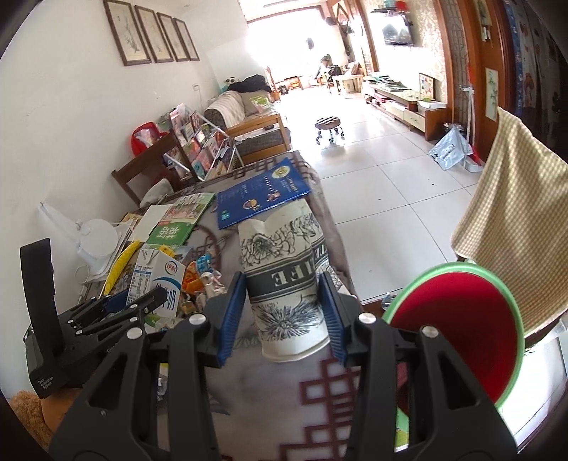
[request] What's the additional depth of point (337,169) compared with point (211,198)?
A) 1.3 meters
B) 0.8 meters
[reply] A)
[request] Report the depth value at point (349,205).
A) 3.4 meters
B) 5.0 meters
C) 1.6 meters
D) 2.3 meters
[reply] C)
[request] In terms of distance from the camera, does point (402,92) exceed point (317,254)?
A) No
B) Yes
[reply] B)
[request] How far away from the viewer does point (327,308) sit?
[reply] 0.1 meters
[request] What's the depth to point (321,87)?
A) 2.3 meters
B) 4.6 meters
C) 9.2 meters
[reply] B)
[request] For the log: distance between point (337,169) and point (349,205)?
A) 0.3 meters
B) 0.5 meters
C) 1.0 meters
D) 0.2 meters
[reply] B)
